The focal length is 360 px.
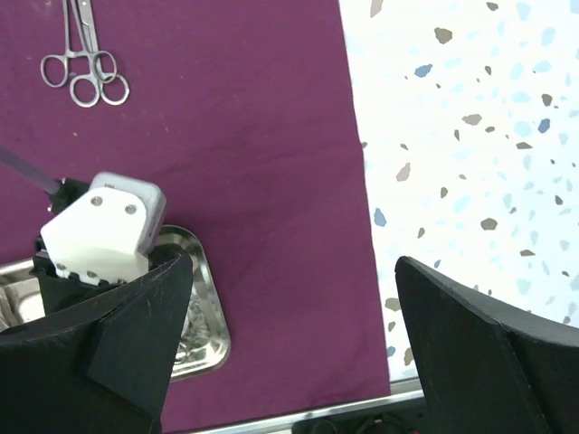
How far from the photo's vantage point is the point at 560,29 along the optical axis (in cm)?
35.9

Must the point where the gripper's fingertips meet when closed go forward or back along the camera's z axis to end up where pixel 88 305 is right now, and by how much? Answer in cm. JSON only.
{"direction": "back", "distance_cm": 5.6}

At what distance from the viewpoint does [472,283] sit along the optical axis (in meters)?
0.401

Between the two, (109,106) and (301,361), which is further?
(301,361)

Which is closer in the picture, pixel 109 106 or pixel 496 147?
pixel 109 106

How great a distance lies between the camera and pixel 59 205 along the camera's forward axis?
8.45 inches

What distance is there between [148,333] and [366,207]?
29.6 centimetres

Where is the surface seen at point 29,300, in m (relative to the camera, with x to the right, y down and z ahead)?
(-0.274, 0.080, 0.360)

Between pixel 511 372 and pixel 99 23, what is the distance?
39.8 centimetres

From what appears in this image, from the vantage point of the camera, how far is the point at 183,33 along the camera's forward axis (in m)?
0.330

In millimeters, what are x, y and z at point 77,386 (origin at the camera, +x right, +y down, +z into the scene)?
(-45, 34, 72)

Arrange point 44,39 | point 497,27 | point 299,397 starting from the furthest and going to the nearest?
point 299,397 > point 497,27 > point 44,39

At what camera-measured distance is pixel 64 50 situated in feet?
1.060

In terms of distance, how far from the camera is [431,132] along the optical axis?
36.7cm

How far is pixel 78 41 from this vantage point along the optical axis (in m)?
0.322

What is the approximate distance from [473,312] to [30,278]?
16.33 inches

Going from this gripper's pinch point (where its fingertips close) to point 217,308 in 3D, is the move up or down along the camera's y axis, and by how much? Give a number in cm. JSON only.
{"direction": "down", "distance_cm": 7.3}

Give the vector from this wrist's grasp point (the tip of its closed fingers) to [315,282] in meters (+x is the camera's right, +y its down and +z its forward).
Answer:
(0.021, 0.046, 0.233)

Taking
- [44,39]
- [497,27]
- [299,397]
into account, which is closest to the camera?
[44,39]

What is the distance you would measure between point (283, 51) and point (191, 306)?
0.894 feet

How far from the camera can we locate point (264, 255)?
1.222 ft

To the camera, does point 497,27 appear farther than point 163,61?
Yes

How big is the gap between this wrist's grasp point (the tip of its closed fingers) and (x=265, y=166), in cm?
22.1

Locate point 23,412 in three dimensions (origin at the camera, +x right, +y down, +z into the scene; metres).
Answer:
(-0.048, 0.033, 0.061)

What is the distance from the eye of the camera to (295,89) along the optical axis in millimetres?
346

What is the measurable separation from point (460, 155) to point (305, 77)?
0.182 meters

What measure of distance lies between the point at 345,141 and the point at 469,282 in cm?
21.3
